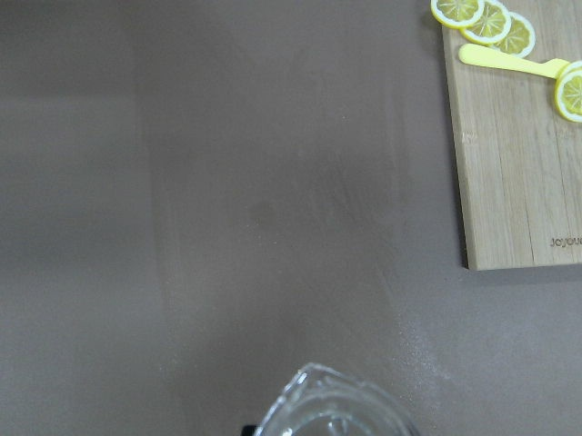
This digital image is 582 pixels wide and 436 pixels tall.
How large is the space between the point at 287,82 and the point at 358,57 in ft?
0.28

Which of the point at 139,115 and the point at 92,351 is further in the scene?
the point at 139,115

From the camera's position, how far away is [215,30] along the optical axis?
47.4cm

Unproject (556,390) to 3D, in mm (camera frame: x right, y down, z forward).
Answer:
(282, 185, 445)

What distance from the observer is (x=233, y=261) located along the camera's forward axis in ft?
1.45

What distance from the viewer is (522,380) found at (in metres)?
0.45

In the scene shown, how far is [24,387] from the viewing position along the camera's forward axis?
0.41 metres

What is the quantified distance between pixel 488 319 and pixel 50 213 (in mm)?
477

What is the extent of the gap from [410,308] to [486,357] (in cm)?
9.5

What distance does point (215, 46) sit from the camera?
472mm

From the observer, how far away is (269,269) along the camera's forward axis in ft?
1.46

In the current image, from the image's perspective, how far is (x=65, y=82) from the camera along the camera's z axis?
1.497ft

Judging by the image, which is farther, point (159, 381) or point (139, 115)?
point (139, 115)

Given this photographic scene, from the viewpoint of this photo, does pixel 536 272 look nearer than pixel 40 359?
No

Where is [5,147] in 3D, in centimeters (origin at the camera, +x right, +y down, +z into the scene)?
(-30.3, -7.3, 44.4)

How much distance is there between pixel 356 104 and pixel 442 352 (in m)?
0.29

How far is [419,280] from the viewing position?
0.45 metres

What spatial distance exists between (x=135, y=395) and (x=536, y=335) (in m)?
0.42

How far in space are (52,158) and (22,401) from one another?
24.8cm

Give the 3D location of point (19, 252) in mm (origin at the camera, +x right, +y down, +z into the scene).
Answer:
(-280, 37, 431)

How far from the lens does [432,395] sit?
437mm
